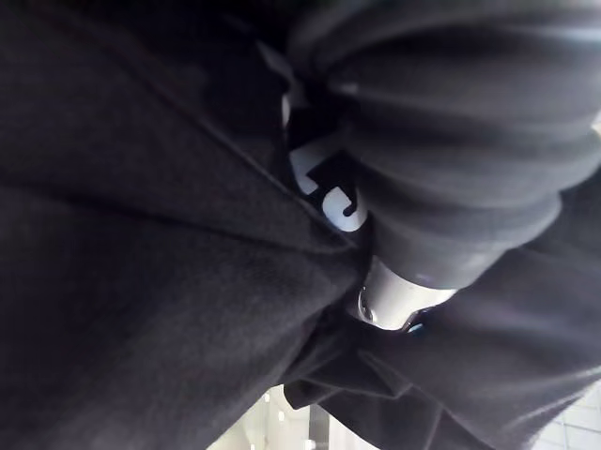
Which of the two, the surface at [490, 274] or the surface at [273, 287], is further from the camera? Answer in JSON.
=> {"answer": "surface at [490, 274]"}
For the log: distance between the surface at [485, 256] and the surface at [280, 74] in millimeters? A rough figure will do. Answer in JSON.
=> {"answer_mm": 61}
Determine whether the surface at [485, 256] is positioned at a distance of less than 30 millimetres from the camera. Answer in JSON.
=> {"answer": false}
